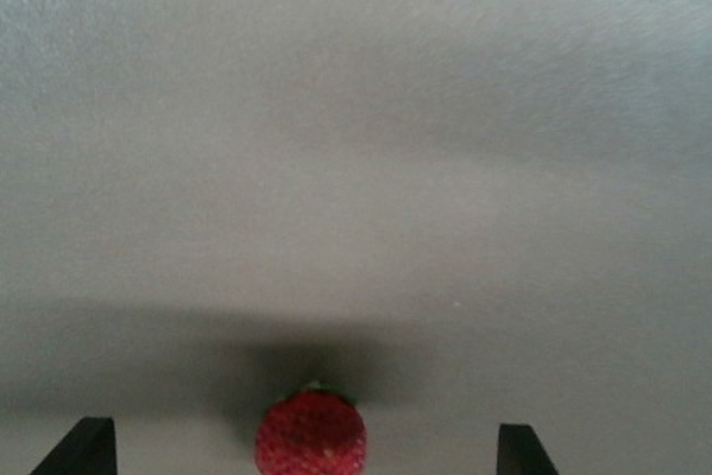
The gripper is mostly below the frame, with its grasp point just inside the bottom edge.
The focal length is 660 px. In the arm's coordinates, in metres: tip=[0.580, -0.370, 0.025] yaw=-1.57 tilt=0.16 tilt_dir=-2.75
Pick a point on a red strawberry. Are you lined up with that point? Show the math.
Red strawberry: at (312, 435)
Spot straight below the gripper: (307, 448)
Gap right in the image ≈ 0.002 m
Gap up in the image ≈ 0.002 m
Image right, in the arm's axes = (cos(yaw), sin(yaw)) = (cos(-1.57), sin(-1.57)) = (0.001, -1.000)
Image up, in the arm's axes = (-sin(yaw), cos(yaw)) = (1.000, 0.001)
Move = gap right · image right + gap up · image up = 0.002 · (0.001, -1.000) + 0.002 · (1.000, 0.001) = (0.002, -0.002) m
New position = tip + move = (0.580, -0.370) + (0.002, -0.002) = (0.582, -0.372) m
Length of the move = √(0.002² + (-0.002)²) = 0.003 m
Lined up (within 0.02 m)? 0.003 < 0.02, so yes
